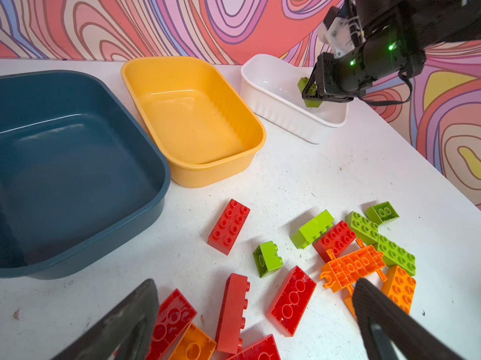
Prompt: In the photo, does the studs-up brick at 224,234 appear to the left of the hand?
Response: Yes

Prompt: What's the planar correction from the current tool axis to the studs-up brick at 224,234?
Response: Left: 3.7 cm, down: 9.0 cm

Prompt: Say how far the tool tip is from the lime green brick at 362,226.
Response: 29.6 cm

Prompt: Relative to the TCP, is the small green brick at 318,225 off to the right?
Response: Yes

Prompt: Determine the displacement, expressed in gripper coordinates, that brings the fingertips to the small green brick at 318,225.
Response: Right: 9.5 cm, down: 10.4 cm, forward: 17.0 cm

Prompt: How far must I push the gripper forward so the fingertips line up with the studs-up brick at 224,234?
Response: 13.9 cm

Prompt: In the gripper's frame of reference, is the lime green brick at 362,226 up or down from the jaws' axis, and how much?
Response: Down: 13.0 cm

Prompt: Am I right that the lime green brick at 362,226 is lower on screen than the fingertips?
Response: No

